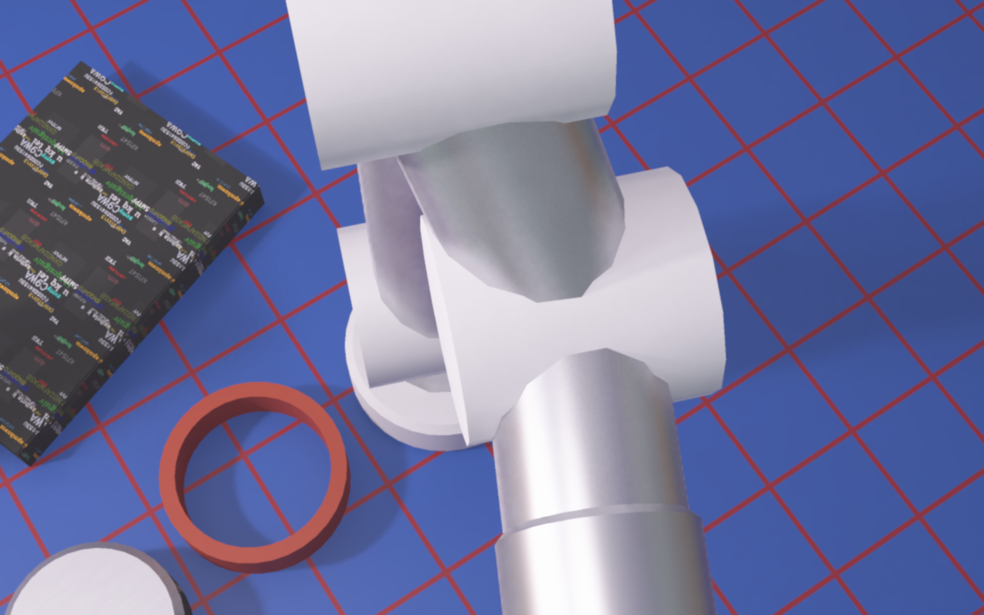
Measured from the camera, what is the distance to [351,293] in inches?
25.33

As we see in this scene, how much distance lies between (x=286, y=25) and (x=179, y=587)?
325 millimetres

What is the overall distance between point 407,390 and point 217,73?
231 mm

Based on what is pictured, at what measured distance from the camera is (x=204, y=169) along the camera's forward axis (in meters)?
0.788

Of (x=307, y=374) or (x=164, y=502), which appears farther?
(x=307, y=374)

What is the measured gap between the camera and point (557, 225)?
0.422m

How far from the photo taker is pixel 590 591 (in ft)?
1.363

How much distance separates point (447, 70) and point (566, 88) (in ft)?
0.109

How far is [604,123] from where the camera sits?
82.6 cm

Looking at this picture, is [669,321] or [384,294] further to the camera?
[384,294]

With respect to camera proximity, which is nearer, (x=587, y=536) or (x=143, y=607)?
(x=587, y=536)

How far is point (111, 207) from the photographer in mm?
780

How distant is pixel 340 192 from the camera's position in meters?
0.809

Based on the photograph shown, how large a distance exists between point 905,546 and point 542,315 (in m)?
0.375

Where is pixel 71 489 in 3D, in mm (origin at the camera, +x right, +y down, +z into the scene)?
(-210, 91, 746)

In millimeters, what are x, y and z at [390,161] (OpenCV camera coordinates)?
(-31, -44, 453)

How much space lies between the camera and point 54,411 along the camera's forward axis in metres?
0.738
